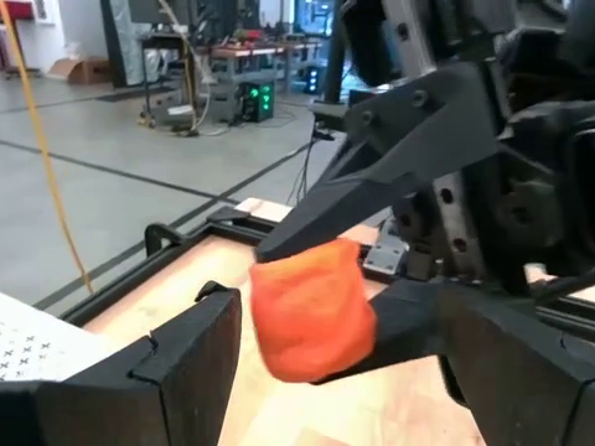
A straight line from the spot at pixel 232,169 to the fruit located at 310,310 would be 360 cm long.
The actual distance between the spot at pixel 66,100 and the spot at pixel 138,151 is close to 233 cm.
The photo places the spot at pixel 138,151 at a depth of 386 cm.
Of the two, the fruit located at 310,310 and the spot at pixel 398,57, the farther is the spot at pixel 398,57.
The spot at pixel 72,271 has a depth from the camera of 208 cm.
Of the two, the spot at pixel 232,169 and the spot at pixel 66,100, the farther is the spot at pixel 66,100.
